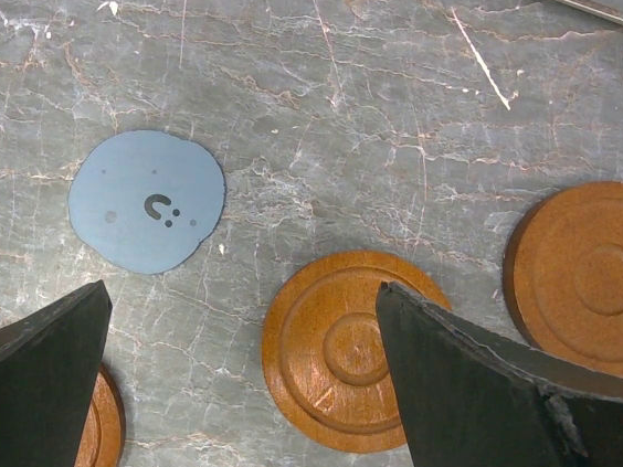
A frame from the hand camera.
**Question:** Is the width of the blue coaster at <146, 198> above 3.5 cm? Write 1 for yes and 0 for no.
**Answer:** 1

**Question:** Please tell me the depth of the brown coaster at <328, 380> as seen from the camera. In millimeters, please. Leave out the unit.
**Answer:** 262

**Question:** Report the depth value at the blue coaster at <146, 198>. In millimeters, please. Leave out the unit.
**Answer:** 274

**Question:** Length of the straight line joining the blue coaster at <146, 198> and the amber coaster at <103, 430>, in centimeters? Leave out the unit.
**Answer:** 13.0

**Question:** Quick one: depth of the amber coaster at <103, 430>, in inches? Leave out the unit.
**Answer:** 10.2

